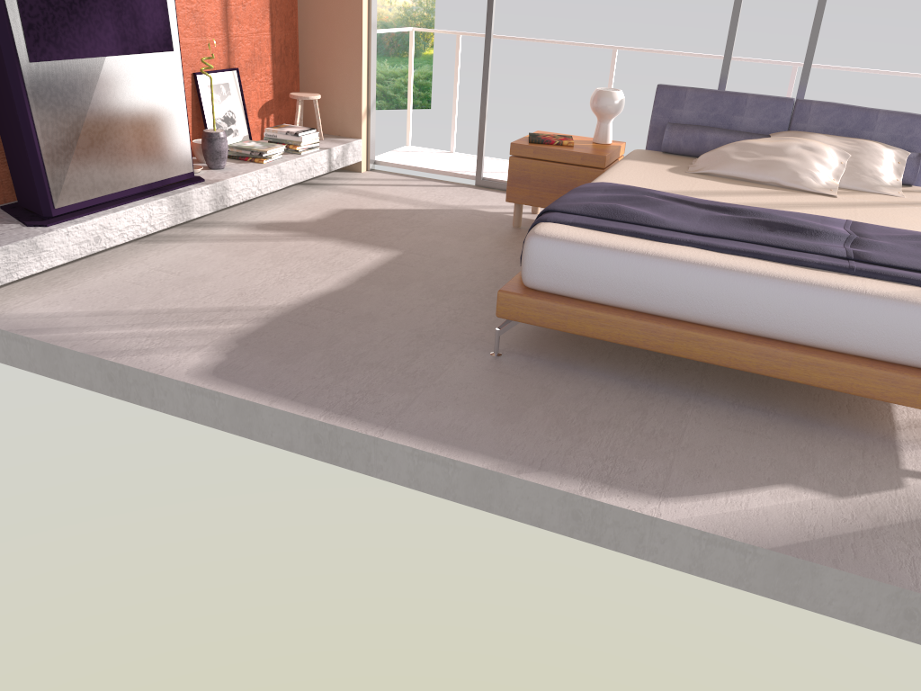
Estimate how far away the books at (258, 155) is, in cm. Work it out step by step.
Opposite edges: (227, 155), (280, 157)
Actual span ≈ 37.2 cm
Span in the image = √((280 - 227)² + (157 - 155)²) = 53 px
Focal length ≈ 800 px
Depth = focal length · actual span / span in the image = 800 · 37.2 / 53 = 561.5 cm
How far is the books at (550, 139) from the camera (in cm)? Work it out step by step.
Opposite edges: (527, 137), (574, 140)
Actual span ≈ 30.2 cm
Span in the image = √((574 - 527)² + (140 - 137)²) = 47 px
Depth = focal length · actual span / span in the image = 800 · 30.2 / 47 = 514.0 cm
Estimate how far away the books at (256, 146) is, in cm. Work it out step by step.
Opposite edges: (228, 147), (284, 148)
Actual span ≈ 39.7 cm
Span in the image = √((284 - 228)² + (148 - 147)²) = 56 px
Depth = focal length · actual span / span in the image = 800 · 39.7 / 56 = 567.1 cm
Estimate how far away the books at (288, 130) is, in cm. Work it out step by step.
Opposite edges: (265, 128), (318, 132)
Actual span ≈ 39.0 cm
Span in the image = √((318 - 265)² + (132 - 128)²) = 53 px
Depth = focal length · actual span / span in the image = 800 · 39.0 / 53 = 588.7 cm
